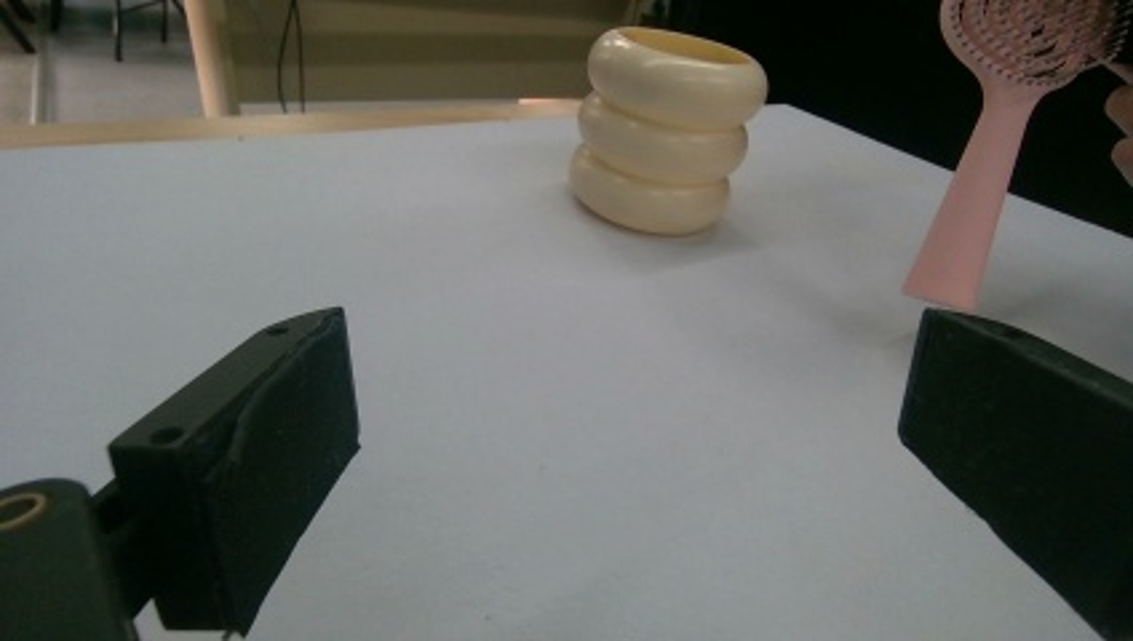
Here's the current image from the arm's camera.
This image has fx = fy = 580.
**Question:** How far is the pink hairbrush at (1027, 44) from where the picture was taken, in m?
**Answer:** The depth is 0.257m.

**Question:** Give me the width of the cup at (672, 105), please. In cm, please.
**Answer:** Probably around 9.7cm.

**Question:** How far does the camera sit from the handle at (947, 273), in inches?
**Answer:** It's 10.7in away.

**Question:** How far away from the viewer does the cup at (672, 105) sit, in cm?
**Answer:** Roughly 30.5cm.

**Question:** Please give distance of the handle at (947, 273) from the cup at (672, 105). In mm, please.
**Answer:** Around 158mm.

